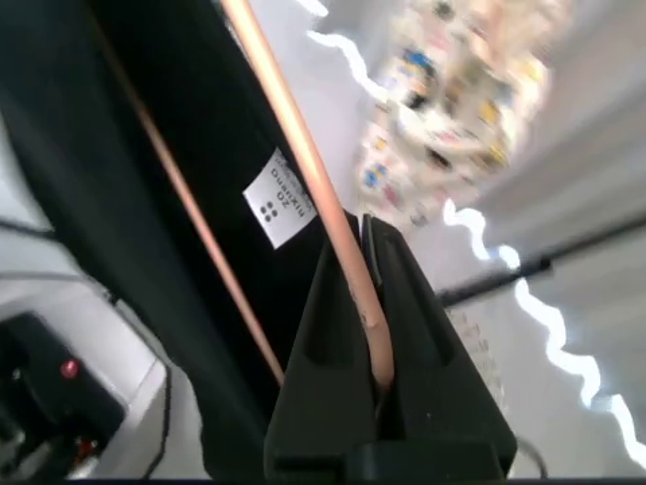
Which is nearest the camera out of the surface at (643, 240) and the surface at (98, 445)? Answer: the surface at (98, 445)
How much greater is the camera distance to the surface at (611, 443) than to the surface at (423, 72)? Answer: ~2.8 feet
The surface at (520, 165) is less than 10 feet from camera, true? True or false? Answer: true
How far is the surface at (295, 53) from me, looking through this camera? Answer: ~5.0 feet
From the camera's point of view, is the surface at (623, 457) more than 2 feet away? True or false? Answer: true
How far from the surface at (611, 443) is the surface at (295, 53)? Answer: ~5.7 feet
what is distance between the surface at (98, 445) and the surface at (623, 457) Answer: ~5.3 feet
